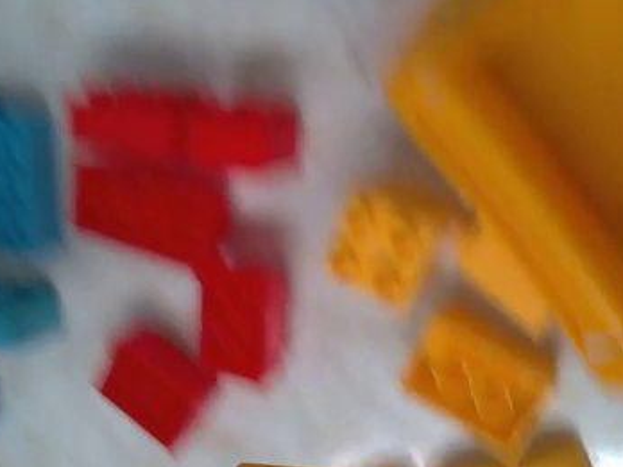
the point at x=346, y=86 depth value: 260 mm
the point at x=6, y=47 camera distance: 322 mm
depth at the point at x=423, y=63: 200 mm
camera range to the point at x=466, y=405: 245 mm
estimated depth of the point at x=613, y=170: 226 mm
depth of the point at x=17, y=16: 316 mm
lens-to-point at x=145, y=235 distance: 285 mm
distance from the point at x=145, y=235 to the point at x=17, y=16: 119 mm
